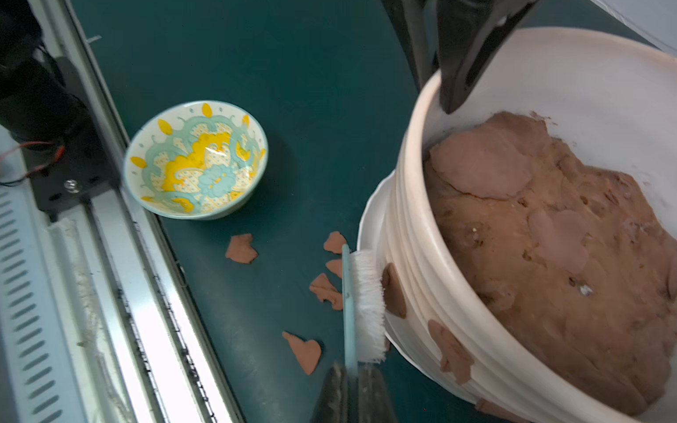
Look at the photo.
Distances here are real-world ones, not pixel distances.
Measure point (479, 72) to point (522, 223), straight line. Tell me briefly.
0.092 metres or so.
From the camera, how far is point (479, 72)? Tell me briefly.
It's about 0.153 metres away.
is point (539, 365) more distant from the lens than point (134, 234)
No
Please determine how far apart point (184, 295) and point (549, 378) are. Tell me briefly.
About 0.285 metres.
